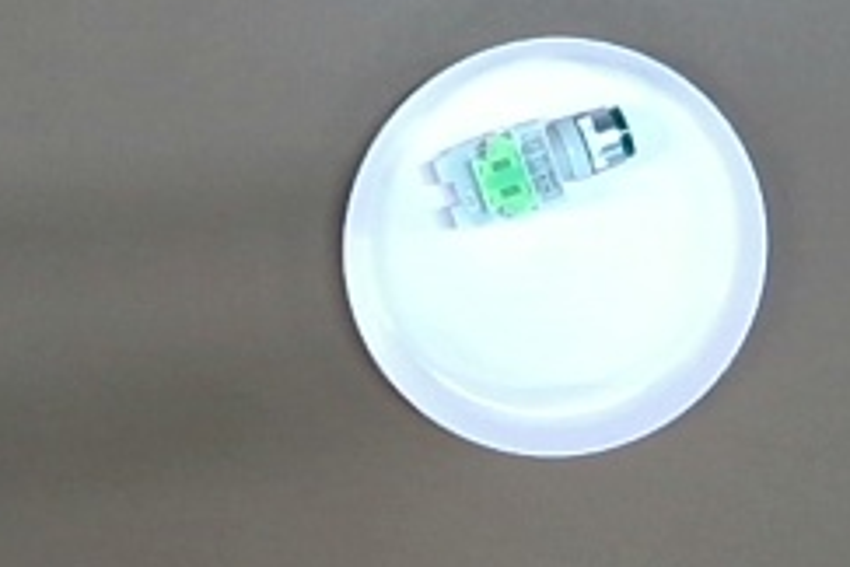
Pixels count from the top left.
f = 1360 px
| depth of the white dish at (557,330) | 60.8 centimeters |
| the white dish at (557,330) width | 18.5 centimeters |
